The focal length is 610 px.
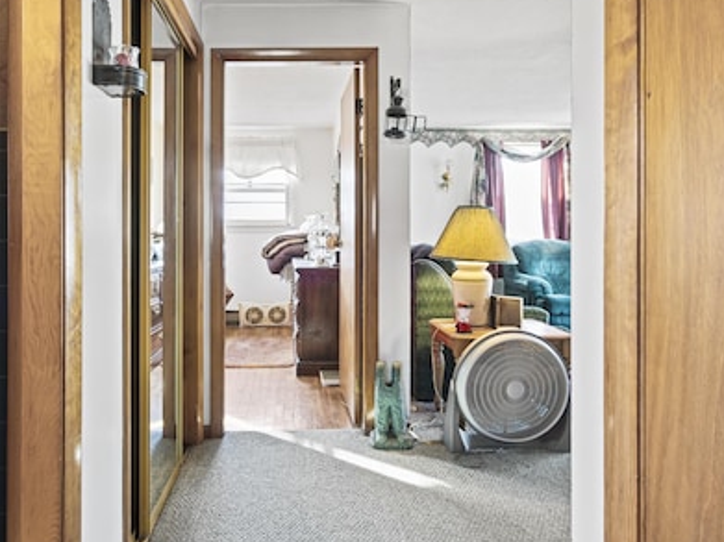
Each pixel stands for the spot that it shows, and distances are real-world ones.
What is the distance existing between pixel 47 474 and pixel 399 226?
94.3 inches

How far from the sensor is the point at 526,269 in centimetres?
620

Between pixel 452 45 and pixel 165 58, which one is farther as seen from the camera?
pixel 452 45

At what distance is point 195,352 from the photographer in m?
2.97

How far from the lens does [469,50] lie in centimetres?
436

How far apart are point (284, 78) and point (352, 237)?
6.49 ft

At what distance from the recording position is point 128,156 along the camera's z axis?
1688 mm

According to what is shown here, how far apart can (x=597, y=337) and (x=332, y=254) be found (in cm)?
415

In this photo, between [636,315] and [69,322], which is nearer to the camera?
[636,315]

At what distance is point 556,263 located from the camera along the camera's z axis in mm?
6143

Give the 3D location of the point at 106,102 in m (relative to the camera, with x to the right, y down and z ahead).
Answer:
(-0.65, -0.43, 1.48)

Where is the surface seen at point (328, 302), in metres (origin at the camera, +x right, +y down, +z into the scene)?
(-0.27, 0.24, 4.72)

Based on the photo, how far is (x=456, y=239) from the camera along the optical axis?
312cm

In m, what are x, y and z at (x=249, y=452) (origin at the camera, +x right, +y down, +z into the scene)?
(-0.56, 0.88, 2.98)

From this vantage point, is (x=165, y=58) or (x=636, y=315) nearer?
(x=636, y=315)

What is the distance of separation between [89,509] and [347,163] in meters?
2.90

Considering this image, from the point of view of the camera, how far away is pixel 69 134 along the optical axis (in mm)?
1156

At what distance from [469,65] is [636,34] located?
4.05m

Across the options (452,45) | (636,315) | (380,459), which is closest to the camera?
(636,315)

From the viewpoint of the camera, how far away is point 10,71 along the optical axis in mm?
1105

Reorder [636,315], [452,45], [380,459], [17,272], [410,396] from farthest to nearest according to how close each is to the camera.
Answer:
[452,45]
[410,396]
[380,459]
[17,272]
[636,315]

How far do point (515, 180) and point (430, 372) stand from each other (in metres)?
4.66

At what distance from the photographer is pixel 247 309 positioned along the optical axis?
7.00 meters
